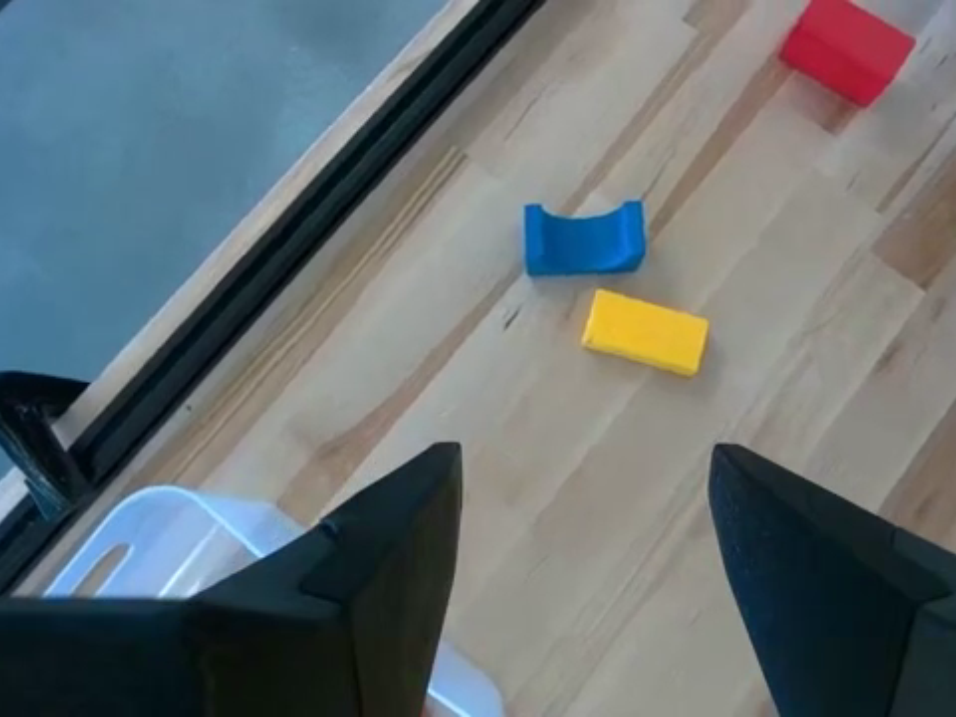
What lateral and vertical jog brings the TCP onto the line toward the red block near [845, 48]?
Answer: right: 15.4 cm / up: 9.8 cm
Where is the yellow block near [638, 329] left-right relative to the gripper fingers, and how far?
Answer: right: 4.1 cm
Estimate how much forward motion is left before the fingertips come level with the curved blue block near [594, 245].
Answer: 25.0 cm
Along the approach axis, how far is the yellow block near [638, 329] ahead of the jaws?
Answer: 22.5 cm
In the direction the gripper is pointing, how far off is the red block near [845, 48]?
Answer: 28.5 cm
